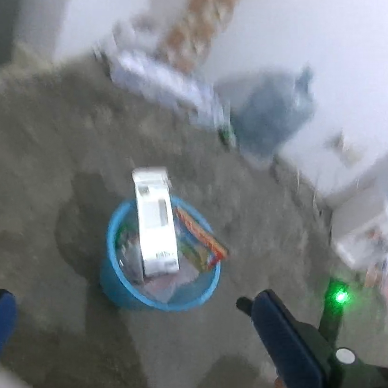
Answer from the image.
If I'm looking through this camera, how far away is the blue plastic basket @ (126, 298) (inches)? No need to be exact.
21 in
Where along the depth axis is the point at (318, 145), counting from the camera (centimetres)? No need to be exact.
134 cm
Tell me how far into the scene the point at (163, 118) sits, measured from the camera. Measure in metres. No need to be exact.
1.14 m
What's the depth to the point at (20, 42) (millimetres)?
933 mm
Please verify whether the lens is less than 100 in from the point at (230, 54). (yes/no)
yes
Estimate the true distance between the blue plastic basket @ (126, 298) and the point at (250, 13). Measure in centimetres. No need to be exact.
119 cm
